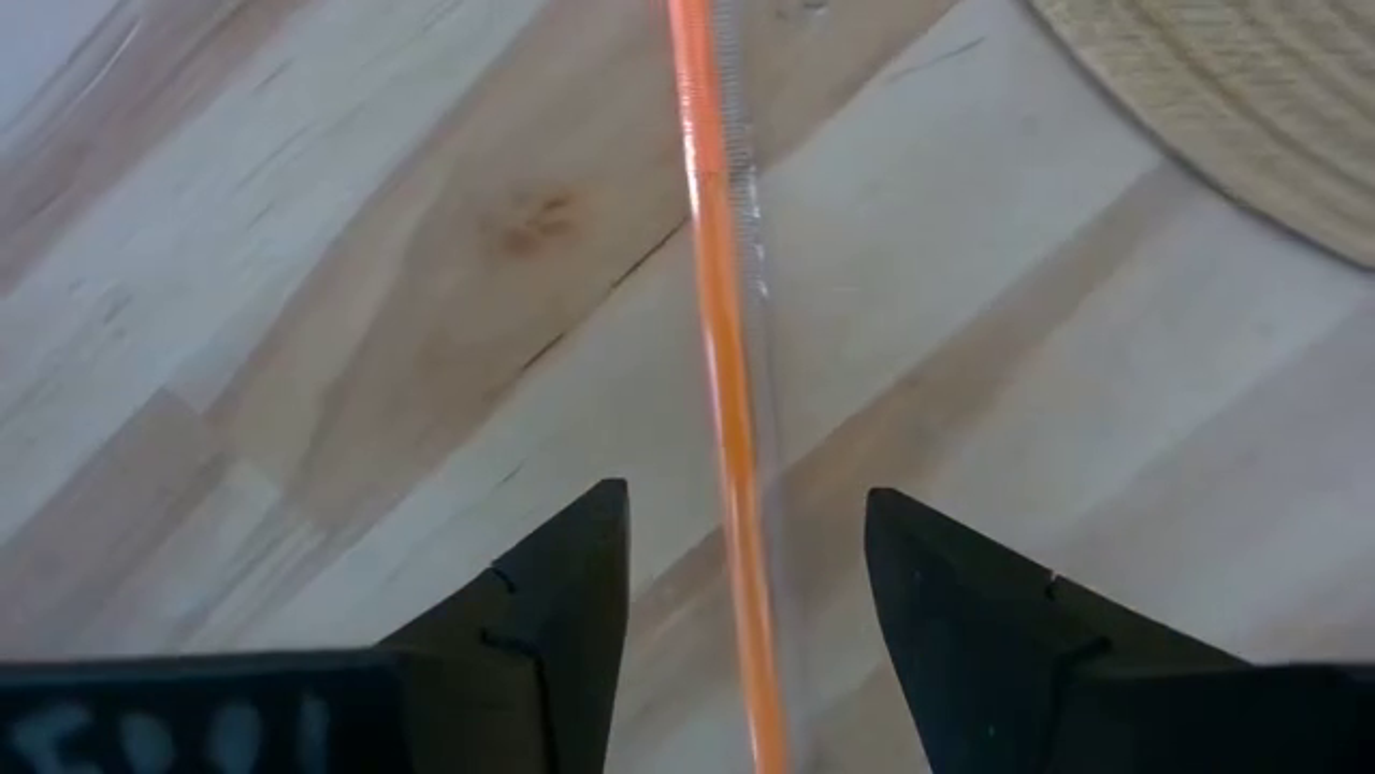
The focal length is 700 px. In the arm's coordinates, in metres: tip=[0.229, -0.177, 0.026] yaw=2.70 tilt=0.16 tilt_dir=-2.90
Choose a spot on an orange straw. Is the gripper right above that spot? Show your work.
Orange straw: at (720, 366)
Going straight down, the gripper lands at: (732, 465)
Offset right in the image ≈ -0.002 m
Offset up in the image ≈ 0.019 m
Image right, in the arm's axes = (cos(yaw), sin(yaw)) = (cos(2.70), sin(2.70)) = (-0.904, 0.427)
Image up, in the arm's axes = (-sin(yaw), cos(yaw)) = (-0.427, -0.904)
Move = offset right * image right + offset up * image up = -0.002 * (-0.904, 0.427) + 0.019 * (-0.427, -0.904) = (-0.006, -0.018) m
Goal = tip + move = (0.229, -0.177) + (-0.006, -0.018) = (0.223, -0.195) m
Distance to move = sqrt((-0.006)^2 + (-0.018)^2) = 0.019 m
Lined up (within 0.02 m)? 0.019 < 0.02, so yes
